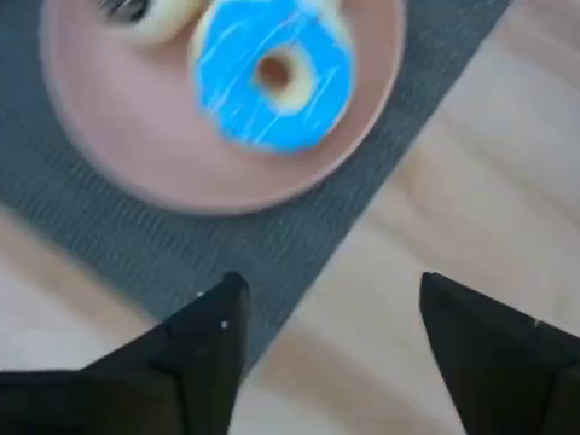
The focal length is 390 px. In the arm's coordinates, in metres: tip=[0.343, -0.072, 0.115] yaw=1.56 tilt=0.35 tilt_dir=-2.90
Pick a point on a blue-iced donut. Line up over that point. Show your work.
Blue-iced donut: at (277, 116)
Spot straight below the gripper: (335, 246)
Error right in the image ≈ -0.030 m
Error up in the image ≈ 0.069 m
Image right, in the arm's axes = (cos(yaw), sin(yaw)) = (cos(1.56), sin(1.56)) = (0.011, 1.000)
Image up, in the arm's axes = (-sin(yaw), cos(yaw)) = (-1.000, 0.011)
Move = error right × image right + error up × image up = -0.030 × (0.011, 1.000) + 0.069 × (-1.000, 0.011) = (-0.069, -0.029) m
Target = tip + move = (0.343, -0.072) + (-0.069, -0.029) = (0.274, -0.101) m
Length of the move = √((-0.069)² + (-0.029)²) = 0.075 m
Already lined up (within 0.02 m)? 0.075 ≥ 0.02, so no
